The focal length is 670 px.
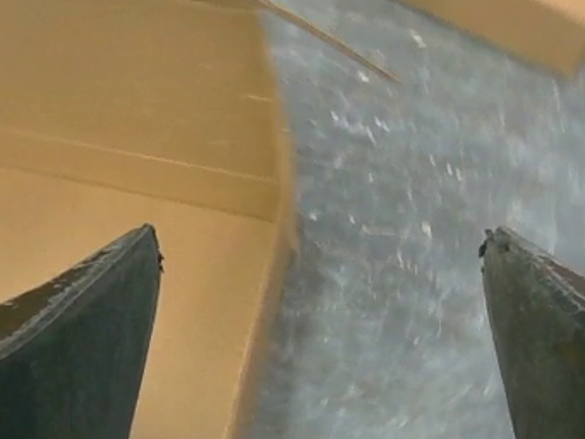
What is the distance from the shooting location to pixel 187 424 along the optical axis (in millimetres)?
420

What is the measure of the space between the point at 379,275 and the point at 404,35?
0.185 m

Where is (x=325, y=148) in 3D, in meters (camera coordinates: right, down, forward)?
(0.023, -0.051, 0.472)

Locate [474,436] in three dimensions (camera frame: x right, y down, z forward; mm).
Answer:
(111, 132, 412)

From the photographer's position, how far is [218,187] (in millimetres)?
418

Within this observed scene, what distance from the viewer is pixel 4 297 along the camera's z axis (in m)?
0.450

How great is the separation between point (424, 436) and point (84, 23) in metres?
0.305

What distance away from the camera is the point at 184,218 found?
0.460 metres

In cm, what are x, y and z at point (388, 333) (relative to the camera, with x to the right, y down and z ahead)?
(6.2, 7.2, 43.2)

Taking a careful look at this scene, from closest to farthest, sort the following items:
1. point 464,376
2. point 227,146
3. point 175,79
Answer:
point 175,79
point 227,146
point 464,376

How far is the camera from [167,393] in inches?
16.77

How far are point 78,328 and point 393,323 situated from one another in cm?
34.8

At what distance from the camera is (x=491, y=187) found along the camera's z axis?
457 mm

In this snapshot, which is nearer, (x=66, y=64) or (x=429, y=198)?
(x=66, y=64)

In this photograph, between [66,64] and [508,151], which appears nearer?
[66,64]

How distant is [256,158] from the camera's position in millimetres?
356

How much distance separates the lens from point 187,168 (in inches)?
15.72

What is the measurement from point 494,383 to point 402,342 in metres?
0.062

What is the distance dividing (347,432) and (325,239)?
0.123 m

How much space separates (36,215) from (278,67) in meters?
0.199

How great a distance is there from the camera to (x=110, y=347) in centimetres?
11.9

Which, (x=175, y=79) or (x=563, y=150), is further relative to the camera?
(x=563, y=150)

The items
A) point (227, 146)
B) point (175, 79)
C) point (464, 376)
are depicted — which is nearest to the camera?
point (175, 79)
